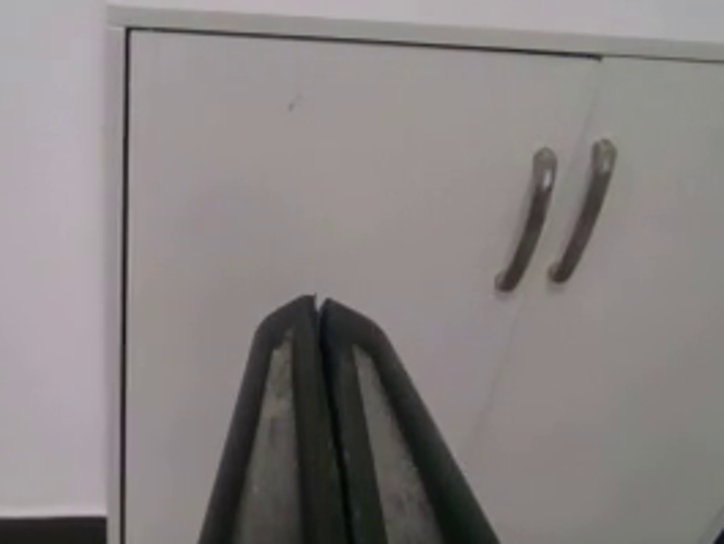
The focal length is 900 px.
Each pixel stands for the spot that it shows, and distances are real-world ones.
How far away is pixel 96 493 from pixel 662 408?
69.7 centimetres

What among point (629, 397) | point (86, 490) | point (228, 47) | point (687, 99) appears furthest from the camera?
point (86, 490)

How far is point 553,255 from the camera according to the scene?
62.3 cm

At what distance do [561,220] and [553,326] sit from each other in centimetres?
9.2

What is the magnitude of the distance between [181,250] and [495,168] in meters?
0.197

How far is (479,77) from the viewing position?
53.1 cm

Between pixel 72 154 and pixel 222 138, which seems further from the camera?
pixel 72 154

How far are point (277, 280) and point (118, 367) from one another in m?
0.120

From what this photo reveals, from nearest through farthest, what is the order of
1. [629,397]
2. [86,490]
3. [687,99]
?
[687,99], [629,397], [86,490]

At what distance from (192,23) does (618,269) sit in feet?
1.119

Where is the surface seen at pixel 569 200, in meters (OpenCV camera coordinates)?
(0.129, -0.043, 0.598)

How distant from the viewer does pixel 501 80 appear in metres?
0.534

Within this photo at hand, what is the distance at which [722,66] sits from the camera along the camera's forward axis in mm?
575

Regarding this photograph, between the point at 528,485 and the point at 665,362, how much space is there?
152mm

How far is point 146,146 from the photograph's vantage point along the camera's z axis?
501mm

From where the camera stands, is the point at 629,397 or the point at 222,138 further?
the point at 629,397

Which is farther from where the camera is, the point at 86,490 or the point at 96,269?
the point at 86,490

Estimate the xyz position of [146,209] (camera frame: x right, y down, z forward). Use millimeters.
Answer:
(-128, -37, 524)

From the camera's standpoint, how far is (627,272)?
650mm

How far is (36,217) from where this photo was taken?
861 mm

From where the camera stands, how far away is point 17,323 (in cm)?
92.3

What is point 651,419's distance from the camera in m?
0.753

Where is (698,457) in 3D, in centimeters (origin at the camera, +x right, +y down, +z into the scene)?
(28.5, 16.1, 79.8)
